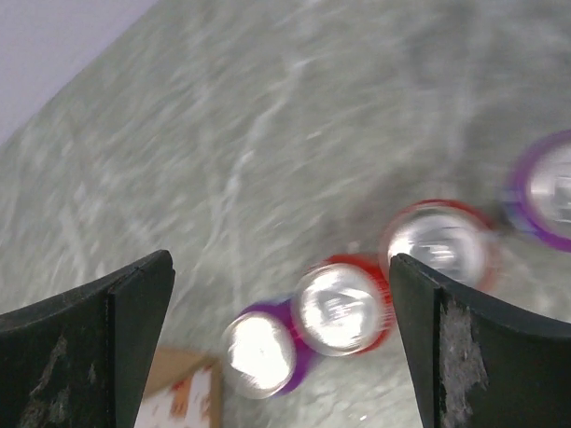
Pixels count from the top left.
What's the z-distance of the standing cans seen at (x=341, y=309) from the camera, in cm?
22.0
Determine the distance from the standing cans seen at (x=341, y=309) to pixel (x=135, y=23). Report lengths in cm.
46.6
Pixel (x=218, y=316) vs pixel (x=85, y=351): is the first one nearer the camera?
No.
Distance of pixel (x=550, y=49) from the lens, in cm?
27.6
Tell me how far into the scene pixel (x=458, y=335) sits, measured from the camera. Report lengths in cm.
8.4
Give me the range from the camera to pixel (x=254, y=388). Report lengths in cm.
24.5
